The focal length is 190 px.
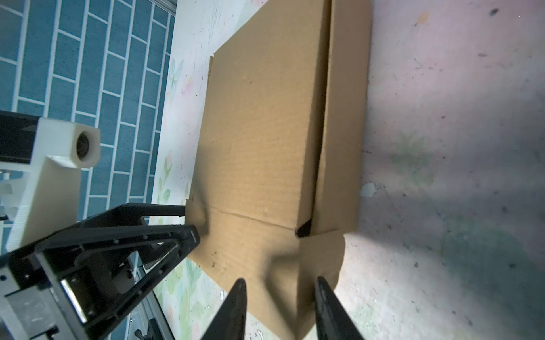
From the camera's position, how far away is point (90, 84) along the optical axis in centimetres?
46.5

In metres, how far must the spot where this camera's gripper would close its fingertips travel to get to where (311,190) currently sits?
0.048

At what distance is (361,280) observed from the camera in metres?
0.133

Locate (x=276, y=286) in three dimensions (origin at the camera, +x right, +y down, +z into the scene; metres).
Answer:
(0.000, 0.049, 0.092)

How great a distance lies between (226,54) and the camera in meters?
0.185

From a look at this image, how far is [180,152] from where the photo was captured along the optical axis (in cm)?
40.5

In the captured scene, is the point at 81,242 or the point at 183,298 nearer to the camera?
the point at 81,242

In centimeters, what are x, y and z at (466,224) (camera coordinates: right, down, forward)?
(9.8, 2.2, 10.0)

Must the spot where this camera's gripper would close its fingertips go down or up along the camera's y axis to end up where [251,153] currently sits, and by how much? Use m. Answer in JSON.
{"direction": "up", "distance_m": 0.065}

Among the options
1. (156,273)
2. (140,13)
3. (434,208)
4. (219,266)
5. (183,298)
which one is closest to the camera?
(434,208)

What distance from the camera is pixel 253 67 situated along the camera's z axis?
144 millimetres

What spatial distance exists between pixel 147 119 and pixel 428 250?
2.203ft

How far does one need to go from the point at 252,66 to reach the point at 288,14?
3.9cm

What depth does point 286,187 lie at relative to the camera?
97 mm

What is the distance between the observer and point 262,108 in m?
0.125

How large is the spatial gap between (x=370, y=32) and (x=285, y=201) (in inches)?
5.35

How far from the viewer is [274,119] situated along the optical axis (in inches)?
4.46

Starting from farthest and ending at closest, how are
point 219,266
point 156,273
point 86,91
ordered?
point 86,91 > point 156,273 > point 219,266

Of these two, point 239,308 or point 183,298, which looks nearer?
point 239,308

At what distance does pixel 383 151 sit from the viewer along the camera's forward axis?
0.428ft

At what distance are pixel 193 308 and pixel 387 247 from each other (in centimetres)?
31.3

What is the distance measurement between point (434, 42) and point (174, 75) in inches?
21.13

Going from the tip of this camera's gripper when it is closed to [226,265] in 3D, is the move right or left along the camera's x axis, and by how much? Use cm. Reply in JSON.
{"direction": "left", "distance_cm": 3.2}

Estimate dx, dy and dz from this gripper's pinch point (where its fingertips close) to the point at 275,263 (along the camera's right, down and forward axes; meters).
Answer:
(0.000, -0.011, 0.000)

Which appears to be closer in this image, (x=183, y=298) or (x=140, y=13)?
(x=183, y=298)

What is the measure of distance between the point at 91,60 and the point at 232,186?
59.6 cm

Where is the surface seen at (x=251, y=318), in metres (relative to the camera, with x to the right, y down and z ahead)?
(-0.029, 0.142, 0.209)
